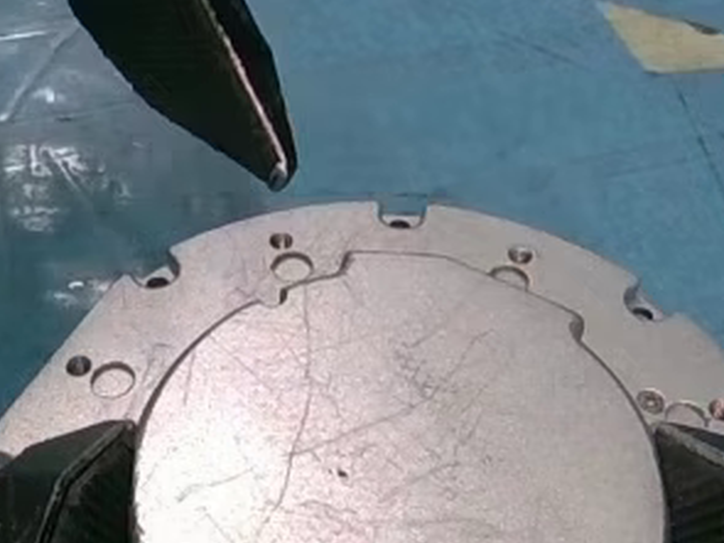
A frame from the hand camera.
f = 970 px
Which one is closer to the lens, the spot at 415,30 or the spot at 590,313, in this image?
The spot at 590,313, it seems.
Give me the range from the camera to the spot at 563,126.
Somewhere near 7.9 inches.
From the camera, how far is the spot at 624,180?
Roughly 7.6 inches from the viewpoint.
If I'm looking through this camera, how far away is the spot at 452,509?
3.6 inches, roughly.
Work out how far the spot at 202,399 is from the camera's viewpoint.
Roughly 3.9 inches.
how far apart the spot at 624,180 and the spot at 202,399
I get 4.7 inches.
